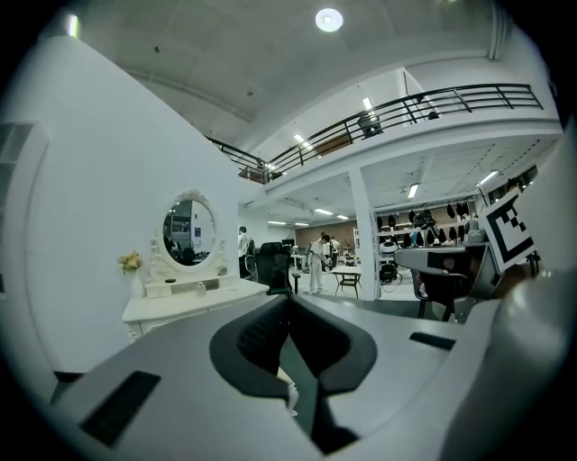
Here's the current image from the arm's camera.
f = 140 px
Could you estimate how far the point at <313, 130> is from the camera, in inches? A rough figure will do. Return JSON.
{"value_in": 164}
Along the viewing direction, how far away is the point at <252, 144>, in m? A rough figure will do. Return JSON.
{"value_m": 4.73}
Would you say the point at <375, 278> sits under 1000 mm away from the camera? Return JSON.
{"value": false}
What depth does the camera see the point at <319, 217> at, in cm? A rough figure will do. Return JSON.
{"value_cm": 547}
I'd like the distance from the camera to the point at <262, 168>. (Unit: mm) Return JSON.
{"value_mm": 4092}
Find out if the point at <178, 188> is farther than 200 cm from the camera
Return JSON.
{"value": false}
